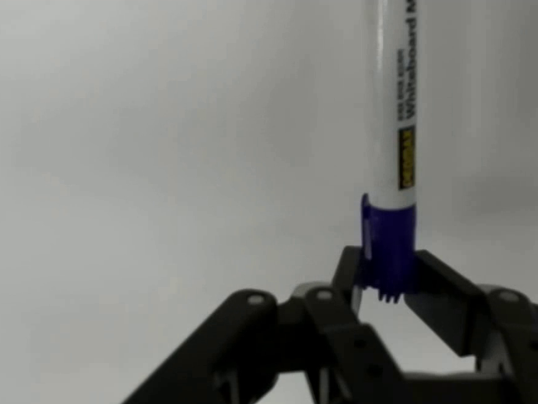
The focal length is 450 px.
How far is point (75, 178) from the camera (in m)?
0.25
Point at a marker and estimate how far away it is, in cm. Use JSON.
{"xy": [393, 19], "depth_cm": 12.0}
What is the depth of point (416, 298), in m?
0.16
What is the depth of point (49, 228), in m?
0.28
